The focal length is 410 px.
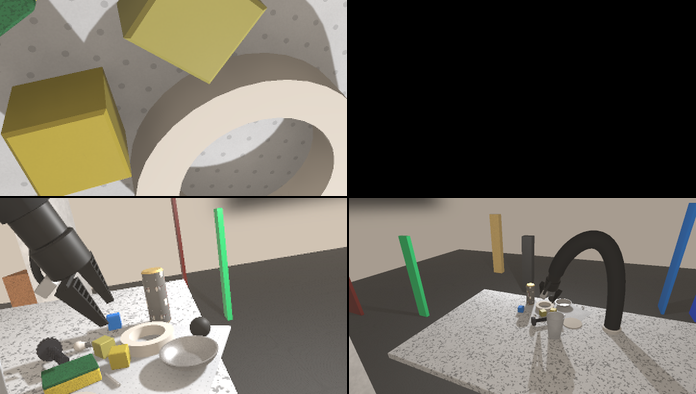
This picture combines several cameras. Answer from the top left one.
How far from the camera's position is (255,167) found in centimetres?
21.2

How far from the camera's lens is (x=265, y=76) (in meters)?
0.158

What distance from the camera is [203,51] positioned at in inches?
5.29

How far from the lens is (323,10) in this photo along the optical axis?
0.169 metres

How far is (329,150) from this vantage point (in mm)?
188

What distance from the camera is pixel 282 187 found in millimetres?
223
